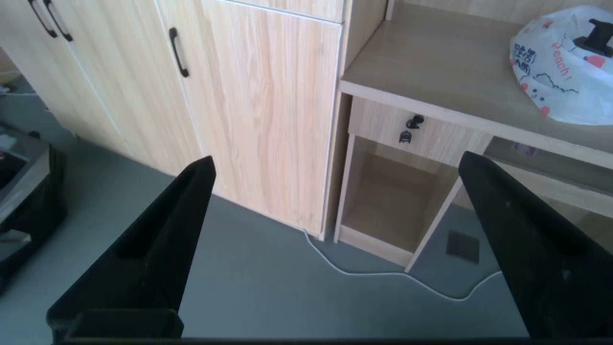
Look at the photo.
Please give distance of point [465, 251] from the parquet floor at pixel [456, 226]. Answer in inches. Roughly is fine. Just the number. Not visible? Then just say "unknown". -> unknown
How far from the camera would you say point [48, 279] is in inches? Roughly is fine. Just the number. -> 37
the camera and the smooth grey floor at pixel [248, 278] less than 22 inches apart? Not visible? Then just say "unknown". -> No
